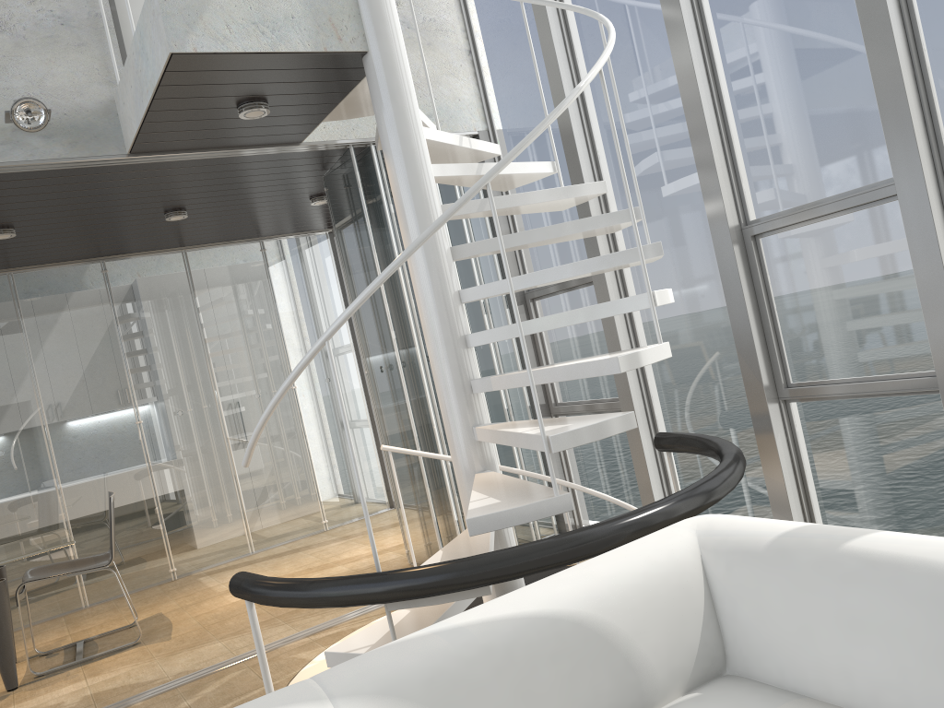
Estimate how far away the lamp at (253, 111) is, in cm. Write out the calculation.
Endpoints: (238, 112), (269, 108)
True span ≈ 15.1 cm
Apparent span = √((269 - 238)² + (112 - 108)²) = 31 px
Focal length ≈ 820 px
Depth = focal length × true span / apparent span = 820 × 15.1 / 31 = 399.4 cm
